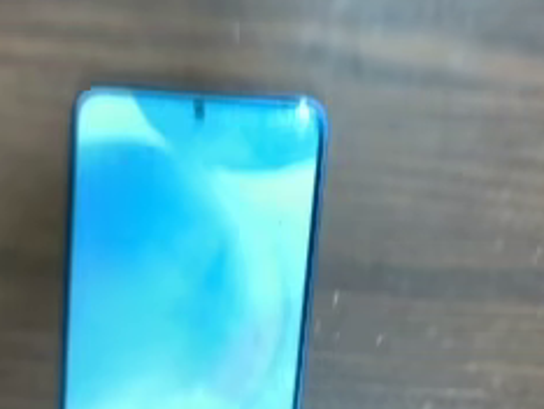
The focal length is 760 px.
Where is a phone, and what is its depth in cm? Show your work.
Location: (196, 184)
Edges: (66, 330), (303, 340)
Span in the image = √((303 - 66)² + (340 - 330)²) = 237 px
Real span ≈ 7.2 cm
Distance from the camera = focal length × real span / span in the image = 760 × 7.2 / 237 = 23.1 cm
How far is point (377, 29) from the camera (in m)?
0.225
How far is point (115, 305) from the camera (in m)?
0.229
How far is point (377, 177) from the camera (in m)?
0.233
